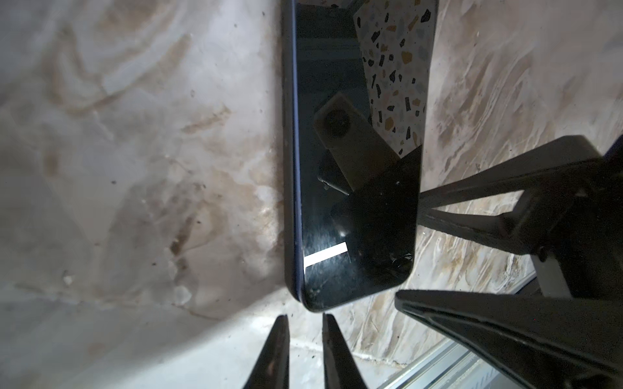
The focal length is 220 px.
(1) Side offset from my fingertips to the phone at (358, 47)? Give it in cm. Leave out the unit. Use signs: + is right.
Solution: 2.3
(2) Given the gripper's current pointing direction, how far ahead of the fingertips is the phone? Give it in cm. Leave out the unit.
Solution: 4.8
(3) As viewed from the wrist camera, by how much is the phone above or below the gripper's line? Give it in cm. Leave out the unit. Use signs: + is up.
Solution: 10.1
